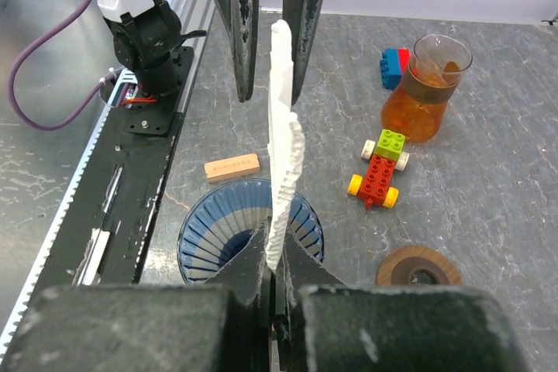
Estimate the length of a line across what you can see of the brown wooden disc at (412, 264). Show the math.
Actual size ~ 8.7 cm
Opposite edges: (379, 265), (452, 264)
Apparent size = sqrt((452 - 379)**2 + (265 - 264)**2) = 73 px
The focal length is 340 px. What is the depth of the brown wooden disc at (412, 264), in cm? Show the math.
Distance = focal length * actual size / apparent size = 340 * 8.7 / 73 = 40.5 cm
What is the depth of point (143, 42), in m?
0.430
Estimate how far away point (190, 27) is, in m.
0.637
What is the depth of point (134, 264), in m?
0.410
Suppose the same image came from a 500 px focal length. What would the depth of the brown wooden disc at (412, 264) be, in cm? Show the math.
Distance = focal length * actual size / apparent size = 500 * 8.7 / 73 = 59.6 cm
